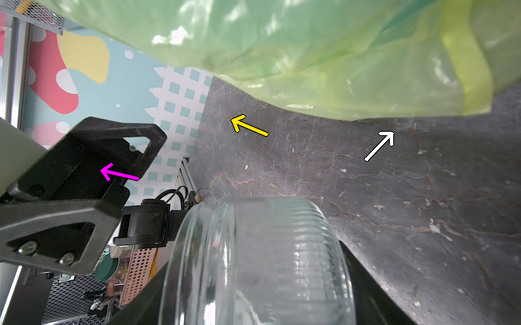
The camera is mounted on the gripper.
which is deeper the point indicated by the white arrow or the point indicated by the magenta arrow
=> point indicated by the magenta arrow
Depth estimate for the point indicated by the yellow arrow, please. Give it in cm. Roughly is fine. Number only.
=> 39
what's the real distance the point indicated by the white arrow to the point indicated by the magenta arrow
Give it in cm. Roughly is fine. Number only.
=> 26
